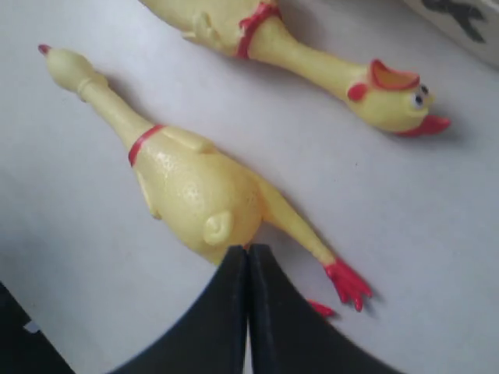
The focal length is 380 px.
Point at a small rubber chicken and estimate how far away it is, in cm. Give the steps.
Position in the image: (210, 199)
Opposite edges: (167, 224), (219, 151)
Apparent span = √((219 − 167)² + (224 − 151)²) = 90 px
Actual span ≈ 6.9 cm
Distance from the camera = focal length × actual span ÷ apparent span = 380 × 6.9 ÷ 90 = 29.1 cm
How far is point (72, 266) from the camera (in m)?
0.401
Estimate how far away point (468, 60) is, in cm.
29.8
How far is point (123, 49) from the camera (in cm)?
39.6
